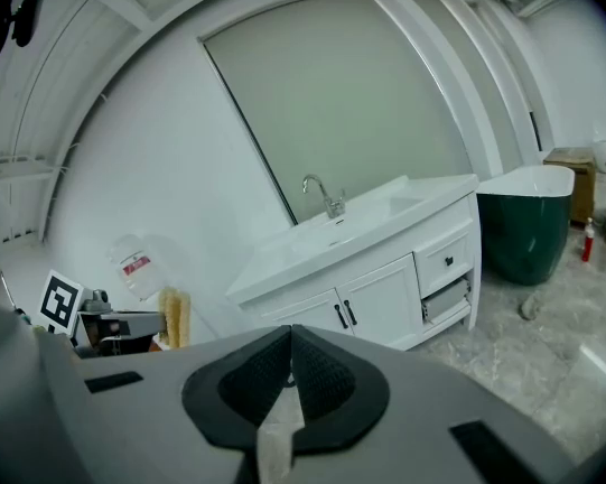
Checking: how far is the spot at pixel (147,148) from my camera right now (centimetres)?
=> Its depth is about 84.1 cm.
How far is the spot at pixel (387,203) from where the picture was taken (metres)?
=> 0.851 m, roughly.
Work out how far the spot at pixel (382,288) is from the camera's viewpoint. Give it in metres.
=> Maybe 0.561 m.
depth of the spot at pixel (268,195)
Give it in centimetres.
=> Depth: 94.8 cm.
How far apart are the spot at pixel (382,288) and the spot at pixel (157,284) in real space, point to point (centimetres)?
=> My estimate is 146.9 cm.
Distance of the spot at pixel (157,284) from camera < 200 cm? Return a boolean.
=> true
